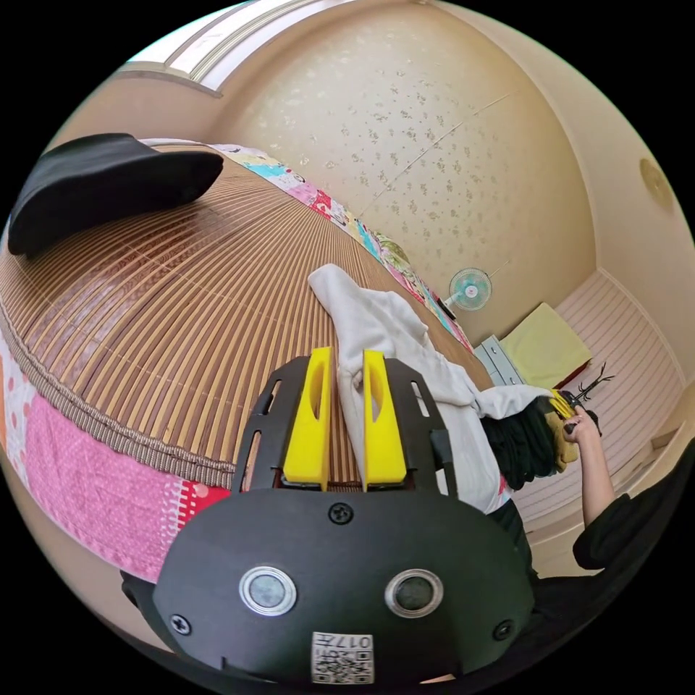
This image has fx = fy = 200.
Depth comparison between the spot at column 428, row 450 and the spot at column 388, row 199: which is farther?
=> spot at column 388, row 199
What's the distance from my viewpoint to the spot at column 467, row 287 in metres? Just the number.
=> 1.53
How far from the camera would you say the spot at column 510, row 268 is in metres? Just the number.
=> 1.63
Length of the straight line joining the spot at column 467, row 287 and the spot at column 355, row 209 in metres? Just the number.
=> 1.11
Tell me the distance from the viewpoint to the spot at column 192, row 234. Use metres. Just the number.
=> 0.19
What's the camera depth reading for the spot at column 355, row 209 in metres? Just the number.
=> 1.31
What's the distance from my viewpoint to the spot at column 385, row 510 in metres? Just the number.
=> 0.05
